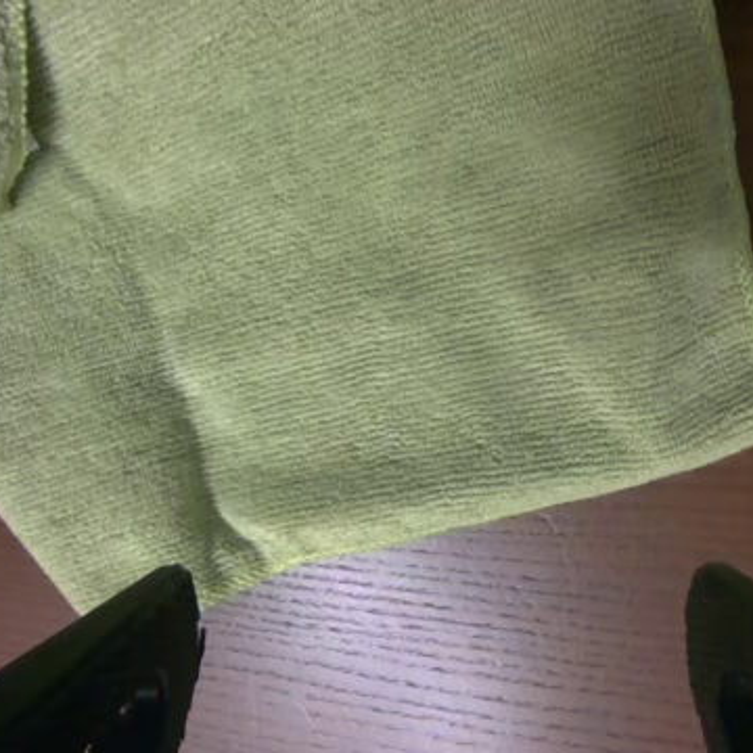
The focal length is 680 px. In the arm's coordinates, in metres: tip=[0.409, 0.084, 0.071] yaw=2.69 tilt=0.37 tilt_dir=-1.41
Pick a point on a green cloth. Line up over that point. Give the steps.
Green cloth: pixel (352, 314)
Going straight down, the gripper lands at: (499, 481)
Offset right in the image ~ -0.038 m
Offset up in the image ~ 0.039 m
Image right, in the arm's axes = (cos(yaw), sin(yaw)) = (cos(2.69), sin(2.69)) = (-0.900, 0.436)
Image up, in the arm's axes = (-sin(yaw), cos(yaw)) = (-0.436, -0.900)
Move = offset right * image right + offset up * image up = -0.038 * (-0.900, 0.436) + 0.039 * (-0.436, -0.900) = (0.017, -0.052) m
New position = tip + move = (0.409, 0.084) + (0.017, -0.052) = (0.426, 0.032) m
Length of the move = sqrt(0.017**2 + (-0.052)**2) = 0.055 m
Lined up to begin with (within 0.02 m)? 0.055 >= 0.02, so no
